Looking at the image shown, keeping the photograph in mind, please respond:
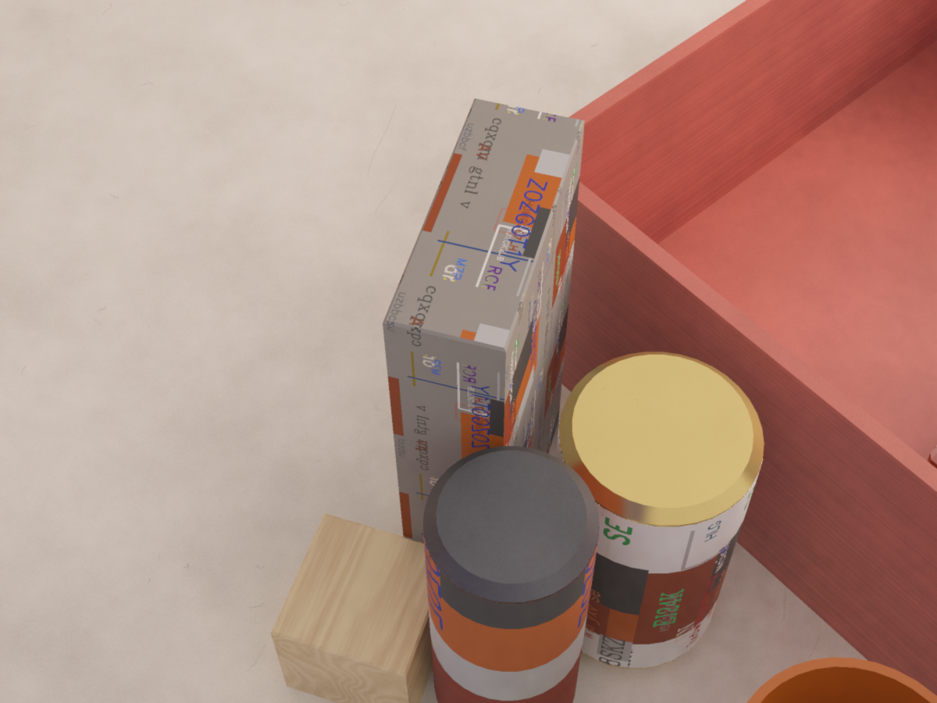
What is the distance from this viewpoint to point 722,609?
0.537 m

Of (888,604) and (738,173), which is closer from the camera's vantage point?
(888,604)

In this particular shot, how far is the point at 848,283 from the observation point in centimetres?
62.6

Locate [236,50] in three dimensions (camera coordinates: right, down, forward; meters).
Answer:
(-0.122, -0.158, 0.722)

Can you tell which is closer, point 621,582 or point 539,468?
point 539,468

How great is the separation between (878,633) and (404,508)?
0.182 meters

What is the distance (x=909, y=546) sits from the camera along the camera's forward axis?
459 millimetres

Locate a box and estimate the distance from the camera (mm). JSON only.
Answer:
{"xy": [485, 300], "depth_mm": 398}

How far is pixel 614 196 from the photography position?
0.579 metres

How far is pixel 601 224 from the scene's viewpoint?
1.633ft

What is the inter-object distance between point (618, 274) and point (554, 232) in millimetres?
83

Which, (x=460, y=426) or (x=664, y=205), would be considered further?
(x=664, y=205)

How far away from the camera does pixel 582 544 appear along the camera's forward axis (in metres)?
0.405

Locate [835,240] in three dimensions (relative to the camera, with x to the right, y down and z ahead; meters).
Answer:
(0.171, -0.051, 0.641)

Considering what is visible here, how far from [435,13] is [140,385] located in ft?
0.884

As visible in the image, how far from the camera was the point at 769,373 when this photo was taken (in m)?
0.467

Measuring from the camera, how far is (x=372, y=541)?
500 millimetres

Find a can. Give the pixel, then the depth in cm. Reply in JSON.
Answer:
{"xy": [659, 497], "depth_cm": 42.7}

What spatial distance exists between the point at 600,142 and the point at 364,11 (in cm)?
24.7
